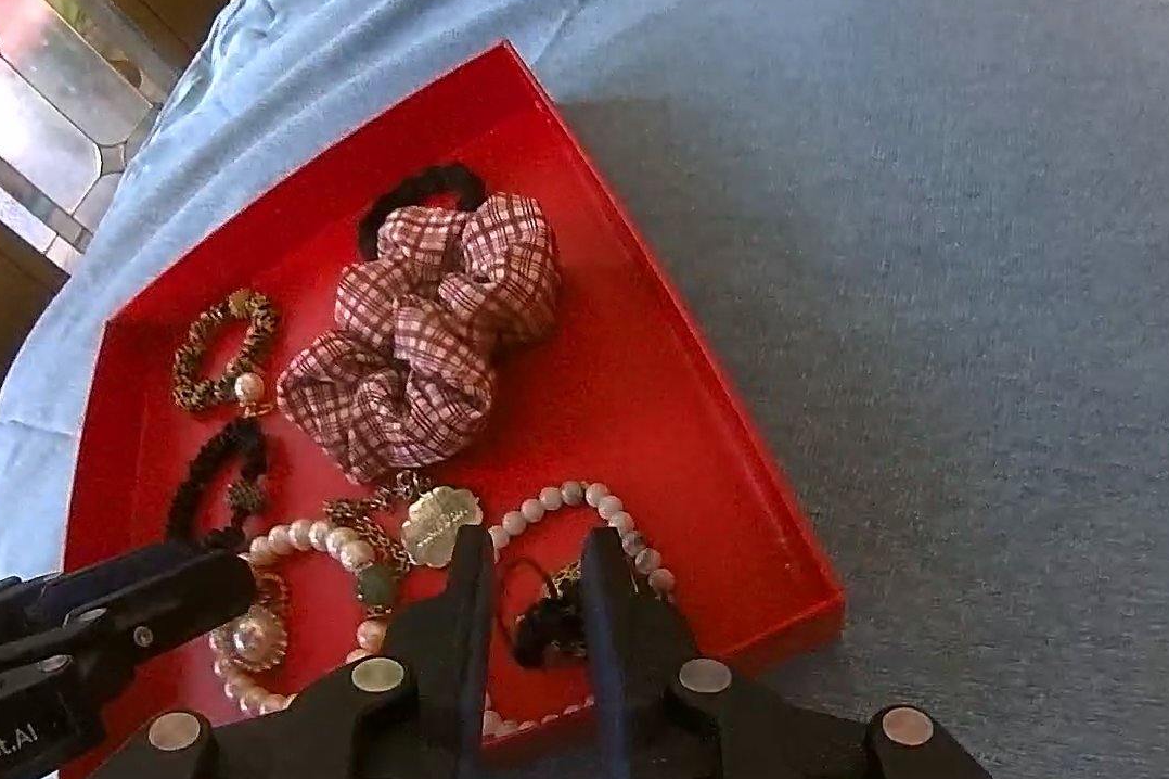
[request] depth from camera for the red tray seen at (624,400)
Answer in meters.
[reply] 0.175 m
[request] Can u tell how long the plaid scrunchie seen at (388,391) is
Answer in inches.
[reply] 3.8 in
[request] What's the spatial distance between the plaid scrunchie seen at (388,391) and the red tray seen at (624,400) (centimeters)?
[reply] 6.4 cm
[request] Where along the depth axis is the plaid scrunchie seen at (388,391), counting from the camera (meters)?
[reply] 0.181 m
